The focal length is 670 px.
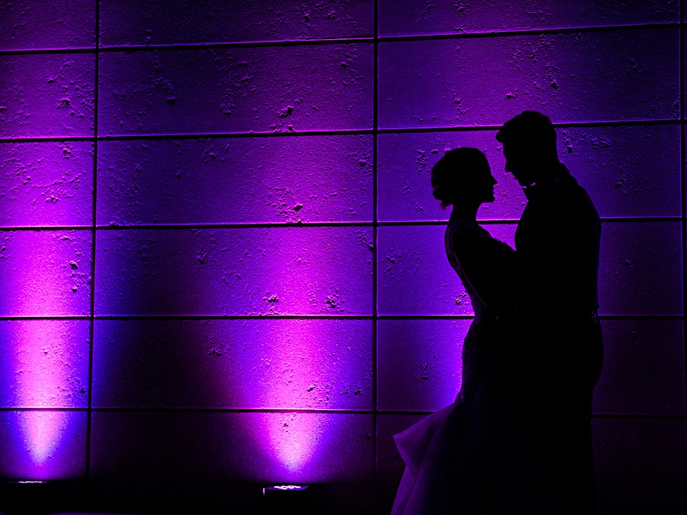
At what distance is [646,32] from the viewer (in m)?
3.60

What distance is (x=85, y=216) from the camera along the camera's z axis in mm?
3951

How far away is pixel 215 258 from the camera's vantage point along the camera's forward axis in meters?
3.86

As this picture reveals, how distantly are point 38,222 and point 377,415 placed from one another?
2288mm

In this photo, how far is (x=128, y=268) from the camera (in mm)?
3911

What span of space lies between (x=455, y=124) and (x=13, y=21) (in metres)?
2.75

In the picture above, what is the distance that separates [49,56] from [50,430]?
222 centimetres

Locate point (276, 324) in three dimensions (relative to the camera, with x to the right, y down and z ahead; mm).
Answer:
(-377, 379, 3788)

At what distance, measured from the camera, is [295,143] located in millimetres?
3840

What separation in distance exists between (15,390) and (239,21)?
2.52 metres

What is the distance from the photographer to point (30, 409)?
3.92 metres

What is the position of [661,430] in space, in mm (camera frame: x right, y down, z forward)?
(1673, 912, 3473)

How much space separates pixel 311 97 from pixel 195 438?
206cm

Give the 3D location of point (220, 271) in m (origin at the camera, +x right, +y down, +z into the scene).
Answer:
(-0.71, 0.08, 3.86)

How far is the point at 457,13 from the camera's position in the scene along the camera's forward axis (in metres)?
3.77

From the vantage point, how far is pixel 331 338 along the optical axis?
3.73 metres

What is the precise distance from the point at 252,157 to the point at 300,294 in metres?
0.84

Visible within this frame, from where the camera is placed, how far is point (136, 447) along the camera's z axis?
385 centimetres
